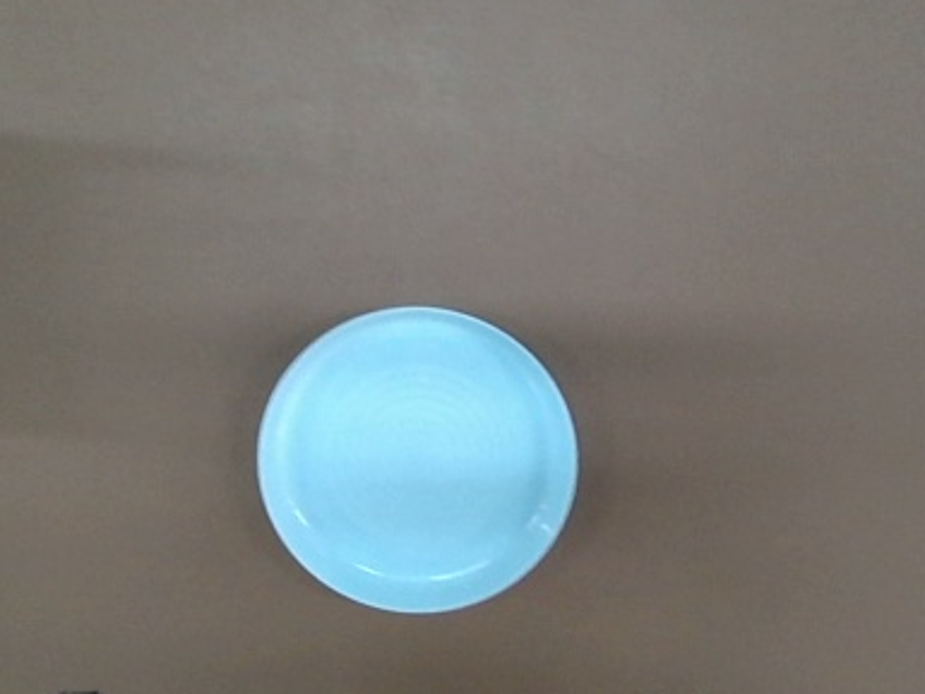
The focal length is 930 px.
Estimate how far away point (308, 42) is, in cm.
51.4
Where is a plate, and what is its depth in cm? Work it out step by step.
Location: (419, 435)
Endpoints: (258, 459), (575, 459)
Size in pixels = 575 - 258 = 317 px
Real size: about 18.7 cm
Depth = focal length * real size / size in pixels = 930 * 18.7 / 317 = 54.9 cm
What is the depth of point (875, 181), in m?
0.526
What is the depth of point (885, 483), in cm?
56.1
